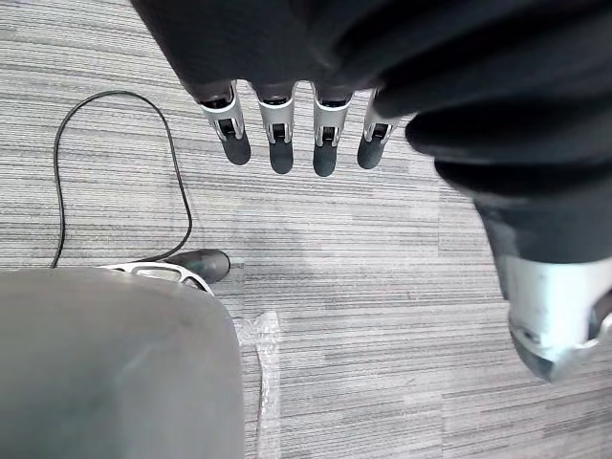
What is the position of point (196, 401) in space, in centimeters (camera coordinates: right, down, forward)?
(-6.4, 8.9, 15.9)

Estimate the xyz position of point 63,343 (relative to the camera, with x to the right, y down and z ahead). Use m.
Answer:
(-0.111, 0.047, 0.129)

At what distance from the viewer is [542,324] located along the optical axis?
9.5 cm

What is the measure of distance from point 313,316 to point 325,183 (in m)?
0.290

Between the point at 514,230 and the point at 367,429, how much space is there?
0.702 m

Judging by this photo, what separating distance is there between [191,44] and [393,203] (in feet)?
2.089

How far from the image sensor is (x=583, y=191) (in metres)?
0.061

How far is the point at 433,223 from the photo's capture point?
691 mm

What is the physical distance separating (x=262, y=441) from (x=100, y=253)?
0.478m

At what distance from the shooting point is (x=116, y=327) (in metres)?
0.147

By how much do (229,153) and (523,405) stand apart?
3.081 ft

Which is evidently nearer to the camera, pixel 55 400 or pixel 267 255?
pixel 55 400

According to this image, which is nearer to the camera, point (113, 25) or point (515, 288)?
point (515, 288)

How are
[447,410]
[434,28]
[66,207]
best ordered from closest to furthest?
[434,28] < [66,207] < [447,410]

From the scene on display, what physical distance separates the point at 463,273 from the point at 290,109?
2.288 ft

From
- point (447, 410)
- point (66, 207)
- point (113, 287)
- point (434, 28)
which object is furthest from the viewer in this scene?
point (447, 410)

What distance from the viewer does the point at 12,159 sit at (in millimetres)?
499

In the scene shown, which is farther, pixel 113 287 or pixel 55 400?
pixel 113 287

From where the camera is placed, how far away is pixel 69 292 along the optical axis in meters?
0.163

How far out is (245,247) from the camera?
1.926 ft

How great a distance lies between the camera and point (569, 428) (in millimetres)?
761

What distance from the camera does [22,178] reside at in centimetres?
50.2

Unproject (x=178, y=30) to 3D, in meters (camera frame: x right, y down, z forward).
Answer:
(-0.031, -0.047, 0.065)
